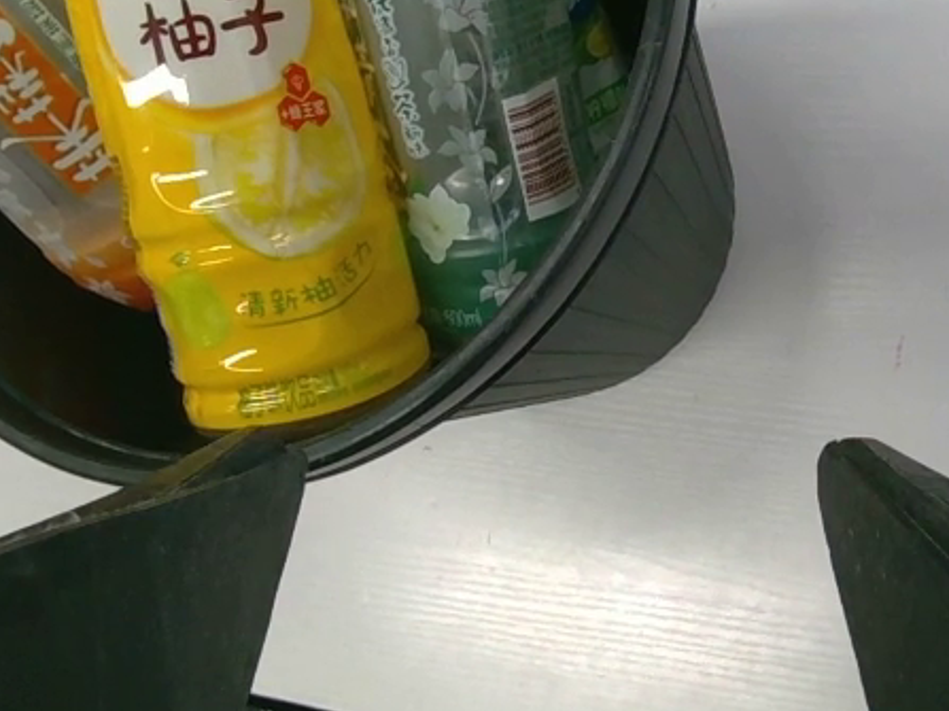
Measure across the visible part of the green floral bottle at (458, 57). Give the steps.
Real size ≈ 5.4 cm
Endpoints: (375, 82), (571, 25)
Apparent size = √((571 - 375)² + (82 - 25)²) = 204 px
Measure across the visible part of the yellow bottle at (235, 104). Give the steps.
Real size ≈ 6.1 cm
Endpoints: (108, 141), (357, 70)
Apparent size = √((357 - 108)² + (141 - 70)²) = 259 px
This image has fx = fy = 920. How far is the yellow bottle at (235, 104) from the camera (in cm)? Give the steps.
Depth = focal length · real size / apparent size = 920 · 6.1 / 259 = 21.7 cm
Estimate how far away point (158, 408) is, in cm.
25.3
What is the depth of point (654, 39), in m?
0.184
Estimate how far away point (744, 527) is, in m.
0.432
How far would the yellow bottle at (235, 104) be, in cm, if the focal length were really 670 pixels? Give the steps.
Depth = focal length · real size / apparent size = 670 · 6.1 / 259 = 15.8 cm
